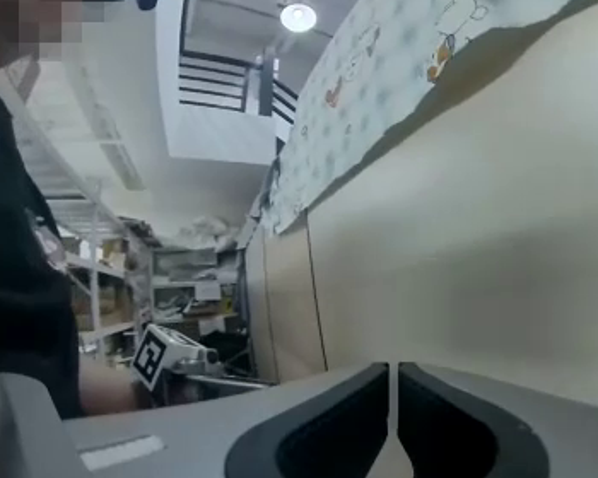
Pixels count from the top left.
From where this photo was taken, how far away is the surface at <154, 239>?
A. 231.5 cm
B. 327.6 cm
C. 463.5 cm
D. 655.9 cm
B. 327.6 cm
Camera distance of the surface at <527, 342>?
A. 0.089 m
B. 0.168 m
B. 0.168 m
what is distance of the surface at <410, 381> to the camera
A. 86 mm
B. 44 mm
A. 86 mm
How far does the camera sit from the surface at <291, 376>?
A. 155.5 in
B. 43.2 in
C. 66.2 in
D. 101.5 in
B. 43.2 in
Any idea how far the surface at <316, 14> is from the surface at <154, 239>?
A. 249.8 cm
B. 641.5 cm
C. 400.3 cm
C. 400.3 cm
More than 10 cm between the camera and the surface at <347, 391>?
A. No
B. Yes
A. No
